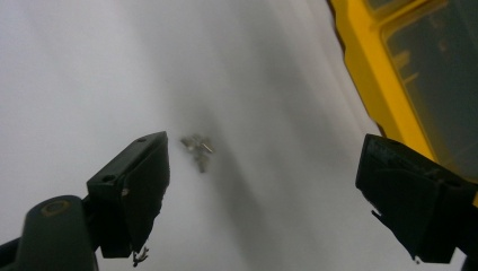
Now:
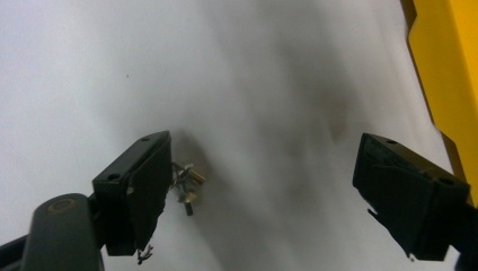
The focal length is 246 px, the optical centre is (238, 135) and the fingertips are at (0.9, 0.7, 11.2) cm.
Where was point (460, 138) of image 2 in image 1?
[385, 124]
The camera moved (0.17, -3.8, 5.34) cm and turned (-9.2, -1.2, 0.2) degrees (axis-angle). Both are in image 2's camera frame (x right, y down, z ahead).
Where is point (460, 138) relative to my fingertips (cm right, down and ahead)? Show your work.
In image 1: (385, 124)
Lens distortion: small
Without the rotation = (385, 124) rotated by (9.2, 1.2, -0.2) degrees = (395, 83)
Shift in x = 395 − 460 = -65 px
Pixels from centre = 395 − 238 = 157 px
Depth = (focal length × move right − pixels from centre × move ahead) ÷ shift = (246 × 0.17 − 157 × 5.34) ÷ (-65) = (41.82 − 838.38) ÷ (-65) = -796.56 ÷ (-65) = 12.3 cm
Right of the camera = (x − centre x) × depth ÷ focal length = (460 − 238) × 12.3 ÷ 246 = 11.1 cm
Down from the camera = (y − centre y) × depth ÷ focal length = (138 − 135) × 12.3 ÷ 246 = 0.2 cm
Offset = (right, down, depth) − fingertips = (11.1, 0.2, 12.3) − (0.9, 0.7, 11.2) = (10.2, -0.5, 1.1) cm
Would the fingertips close on that exact spot? no
